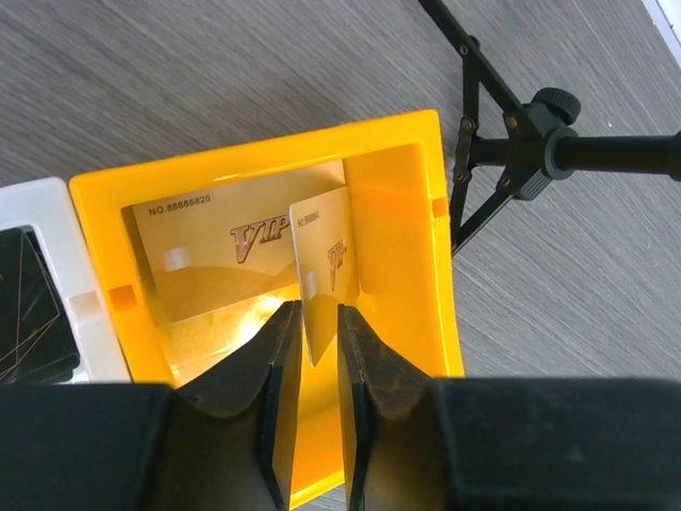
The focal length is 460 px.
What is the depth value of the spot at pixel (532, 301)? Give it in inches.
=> Around 13 inches.
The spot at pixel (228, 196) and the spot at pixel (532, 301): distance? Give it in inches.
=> About 9 inches.
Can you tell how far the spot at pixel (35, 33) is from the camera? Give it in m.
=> Close to 0.17 metres.
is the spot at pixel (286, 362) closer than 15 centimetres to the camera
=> yes
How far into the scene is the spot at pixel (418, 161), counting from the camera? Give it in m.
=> The camera is 0.17 metres from the spot at pixel (418, 161).
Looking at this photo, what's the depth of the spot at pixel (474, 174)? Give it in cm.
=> Estimated at 27 centimetres.
